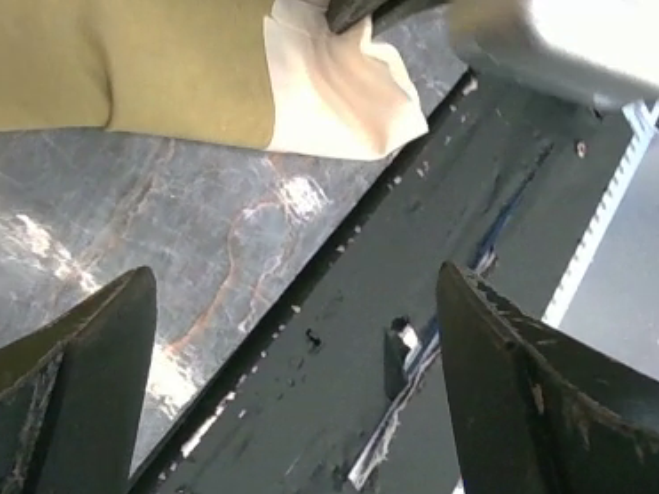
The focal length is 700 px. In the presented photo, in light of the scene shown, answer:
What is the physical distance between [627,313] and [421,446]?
7.27 inches

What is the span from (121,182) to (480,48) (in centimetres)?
13.8

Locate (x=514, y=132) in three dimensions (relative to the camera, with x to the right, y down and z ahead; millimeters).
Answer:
(94, -59, 356)

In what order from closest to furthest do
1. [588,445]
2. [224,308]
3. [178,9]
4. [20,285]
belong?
[588,445]
[20,285]
[178,9]
[224,308]

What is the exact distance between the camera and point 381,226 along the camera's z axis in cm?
29.3

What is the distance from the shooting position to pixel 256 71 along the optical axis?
0.24 meters

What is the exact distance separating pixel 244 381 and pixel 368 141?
10.6cm

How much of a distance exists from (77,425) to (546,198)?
30.9cm

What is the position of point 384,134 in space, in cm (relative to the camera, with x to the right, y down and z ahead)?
(2.2, -4.6, 28.0)

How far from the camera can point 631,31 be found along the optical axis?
107 mm

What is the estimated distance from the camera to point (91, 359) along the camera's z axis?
10.5cm

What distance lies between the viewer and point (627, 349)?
0.41 m

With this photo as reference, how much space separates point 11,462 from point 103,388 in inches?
1.35

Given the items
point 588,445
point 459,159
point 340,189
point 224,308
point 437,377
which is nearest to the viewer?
point 588,445

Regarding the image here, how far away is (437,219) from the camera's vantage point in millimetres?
315

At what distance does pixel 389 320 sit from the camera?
0.29 meters

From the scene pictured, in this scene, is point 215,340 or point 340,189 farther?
point 340,189

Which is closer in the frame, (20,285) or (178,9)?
(20,285)

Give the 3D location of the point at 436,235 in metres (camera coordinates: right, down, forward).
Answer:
(0.047, -0.006, 0.314)

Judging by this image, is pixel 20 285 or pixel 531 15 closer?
pixel 531 15

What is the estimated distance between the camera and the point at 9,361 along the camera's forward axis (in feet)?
0.31

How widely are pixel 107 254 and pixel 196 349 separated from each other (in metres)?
0.04

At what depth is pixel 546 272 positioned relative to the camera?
1.184ft
